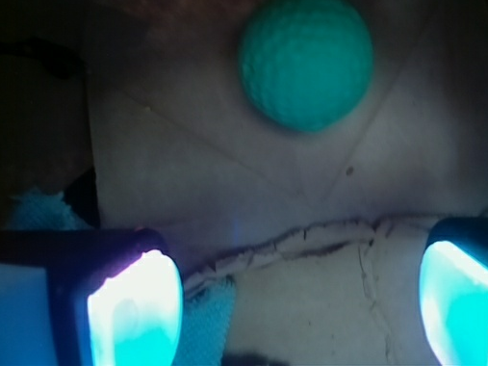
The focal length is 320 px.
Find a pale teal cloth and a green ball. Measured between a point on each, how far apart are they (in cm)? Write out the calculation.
Pale teal cloth: at (35, 210), depth ≈ 9.3 cm
Green ball: at (306, 61), depth ≈ 8.8 cm
Gap across the image ≈ 9.4 cm
Depth gap = 9.3 - 8.8 = 0.5 cm
Total distance = √(gap across the image² + depth gap²) = √(9.4² + 0.5²) = 9.4 cm
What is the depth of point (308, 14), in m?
0.088
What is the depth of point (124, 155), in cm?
12.1
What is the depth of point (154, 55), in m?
0.121
